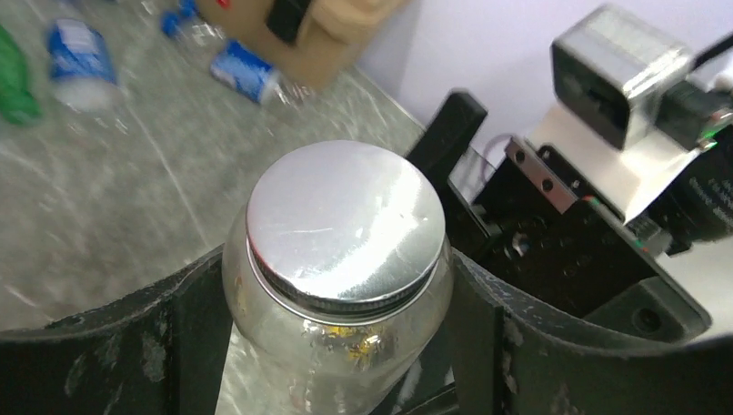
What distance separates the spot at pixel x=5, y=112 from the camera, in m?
about 0.367 m
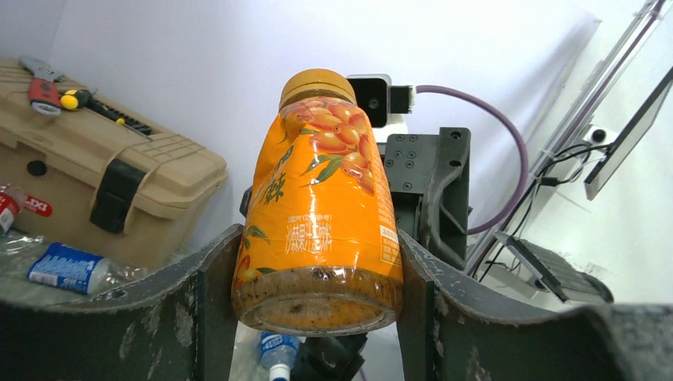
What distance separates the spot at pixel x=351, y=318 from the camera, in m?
about 0.115 m
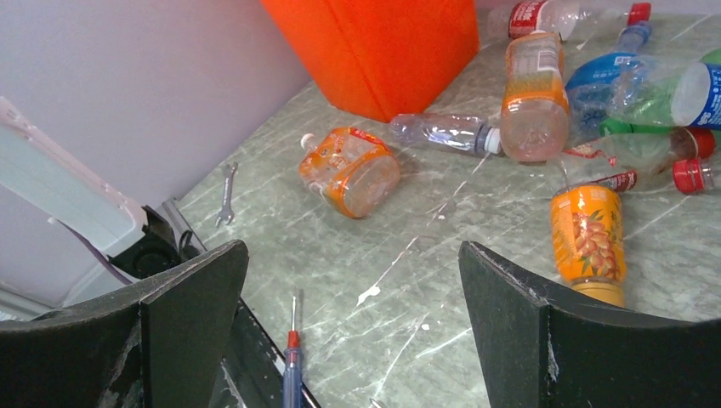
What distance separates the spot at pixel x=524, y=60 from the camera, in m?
about 0.419 m
